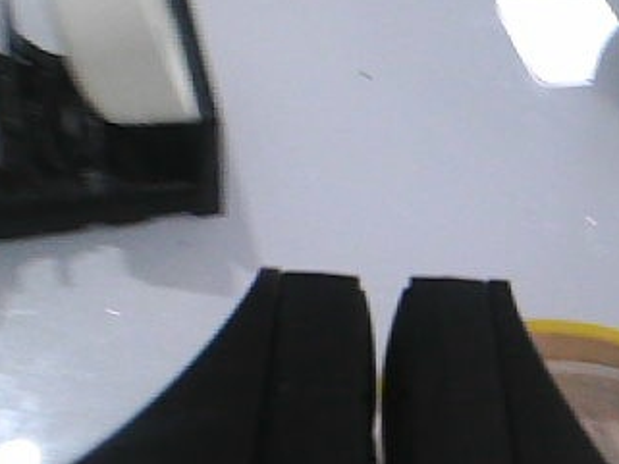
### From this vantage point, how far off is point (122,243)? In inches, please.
21.0 inches

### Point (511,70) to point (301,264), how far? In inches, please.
8.8 inches

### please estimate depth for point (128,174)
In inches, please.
20.9 inches

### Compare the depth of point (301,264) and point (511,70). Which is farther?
Point (511,70)

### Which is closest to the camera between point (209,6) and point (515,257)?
Point (515,257)

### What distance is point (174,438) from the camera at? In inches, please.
3.3 inches

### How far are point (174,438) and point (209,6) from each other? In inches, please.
23.5 inches

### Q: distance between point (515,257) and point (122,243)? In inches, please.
8.8 inches

